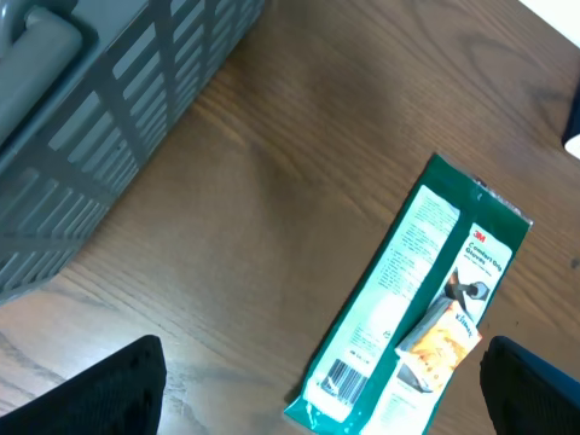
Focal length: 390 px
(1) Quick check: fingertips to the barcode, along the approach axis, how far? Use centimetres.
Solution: 18.4 cm.
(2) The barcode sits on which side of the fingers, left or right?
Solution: Right.
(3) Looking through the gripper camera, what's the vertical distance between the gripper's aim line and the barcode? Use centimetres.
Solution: Down: 22.4 cm.
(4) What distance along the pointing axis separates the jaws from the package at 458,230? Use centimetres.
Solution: 29.7 cm.
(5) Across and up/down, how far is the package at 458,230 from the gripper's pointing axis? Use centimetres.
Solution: Right: 14.0 cm and down: 12.2 cm.
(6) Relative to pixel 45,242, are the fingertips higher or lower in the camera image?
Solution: Lower.
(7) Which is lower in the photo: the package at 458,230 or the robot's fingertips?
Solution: The robot's fingertips.
